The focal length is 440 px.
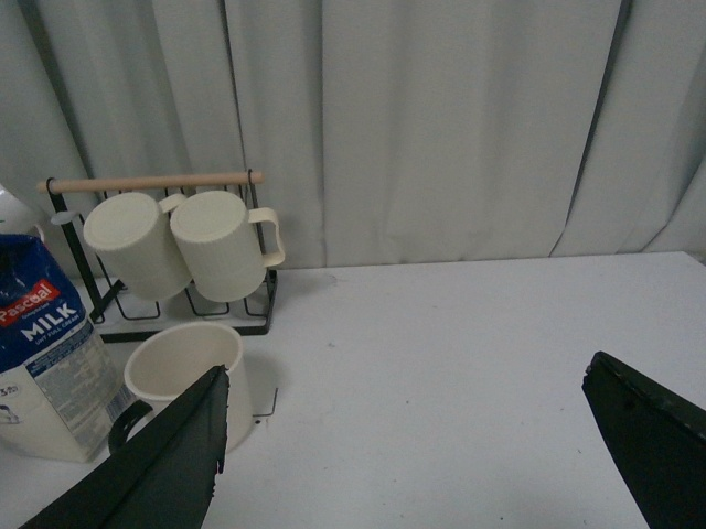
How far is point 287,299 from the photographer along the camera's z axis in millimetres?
576

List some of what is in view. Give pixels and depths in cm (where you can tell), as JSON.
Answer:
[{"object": "milk", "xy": [44, 353], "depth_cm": 31.1}, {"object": "cup", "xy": [189, 376]}]

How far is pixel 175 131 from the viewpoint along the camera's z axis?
51.4 centimetres

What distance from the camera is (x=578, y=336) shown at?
1.659ft

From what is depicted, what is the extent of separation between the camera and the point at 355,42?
1.506 ft

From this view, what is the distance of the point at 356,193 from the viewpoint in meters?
0.565

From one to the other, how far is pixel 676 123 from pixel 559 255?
217mm

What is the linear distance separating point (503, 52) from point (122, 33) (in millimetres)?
402

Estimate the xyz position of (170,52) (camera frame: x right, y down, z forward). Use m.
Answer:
(-0.190, -0.227, 0.453)

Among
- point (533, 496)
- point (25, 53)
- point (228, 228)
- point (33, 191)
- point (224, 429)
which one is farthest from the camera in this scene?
point (33, 191)

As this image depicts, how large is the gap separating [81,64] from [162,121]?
3.75 inches

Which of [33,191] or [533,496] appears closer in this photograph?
[533,496]

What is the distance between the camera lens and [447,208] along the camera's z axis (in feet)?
1.928

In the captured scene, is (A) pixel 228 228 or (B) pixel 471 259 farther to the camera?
(B) pixel 471 259

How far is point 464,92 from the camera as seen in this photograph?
498 millimetres

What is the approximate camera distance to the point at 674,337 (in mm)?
502

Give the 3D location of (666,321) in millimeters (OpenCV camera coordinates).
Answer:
(380, 62, 527)

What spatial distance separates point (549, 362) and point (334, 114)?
1.193 feet
